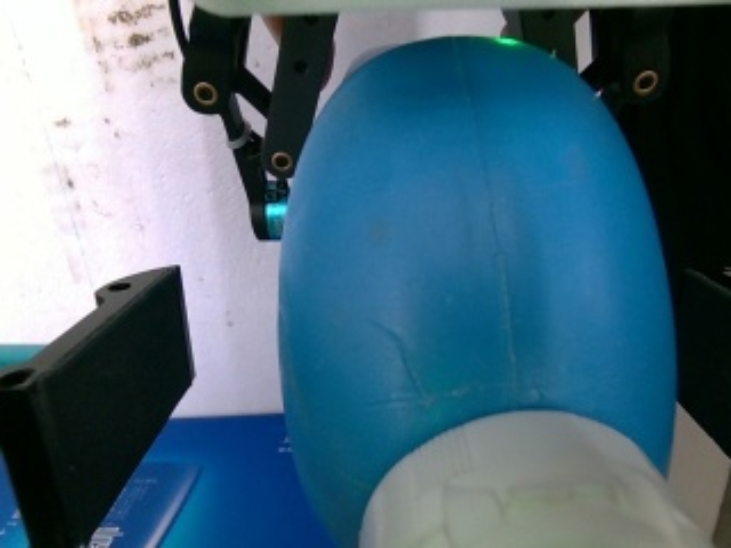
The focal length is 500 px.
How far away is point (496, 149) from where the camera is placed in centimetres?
6.2

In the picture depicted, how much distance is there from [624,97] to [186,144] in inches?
8.43

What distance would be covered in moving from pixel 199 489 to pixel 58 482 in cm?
21.7

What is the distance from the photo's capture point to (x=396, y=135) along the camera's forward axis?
64mm

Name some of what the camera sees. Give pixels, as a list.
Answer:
- white cap (517, 489)

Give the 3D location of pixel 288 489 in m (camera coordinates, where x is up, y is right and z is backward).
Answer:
(-0.110, -0.039, -0.253)

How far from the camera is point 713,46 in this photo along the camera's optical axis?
0.934 ft

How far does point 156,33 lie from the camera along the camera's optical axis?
24.9cm

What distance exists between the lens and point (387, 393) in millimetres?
59

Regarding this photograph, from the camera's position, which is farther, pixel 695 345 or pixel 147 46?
pixel 147 46

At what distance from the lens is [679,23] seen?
28.7 cm

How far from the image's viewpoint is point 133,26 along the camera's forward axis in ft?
0.815

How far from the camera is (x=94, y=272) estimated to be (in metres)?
0.291

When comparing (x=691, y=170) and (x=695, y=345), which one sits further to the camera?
(x=691, y=170)

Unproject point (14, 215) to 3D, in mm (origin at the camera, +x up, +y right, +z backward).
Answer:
(33, -195, -280)

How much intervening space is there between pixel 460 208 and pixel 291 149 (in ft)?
0.282

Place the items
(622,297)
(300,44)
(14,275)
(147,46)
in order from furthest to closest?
(14,275) > (147,46) > (300,44) > (622,297)

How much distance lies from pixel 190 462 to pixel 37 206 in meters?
0.166
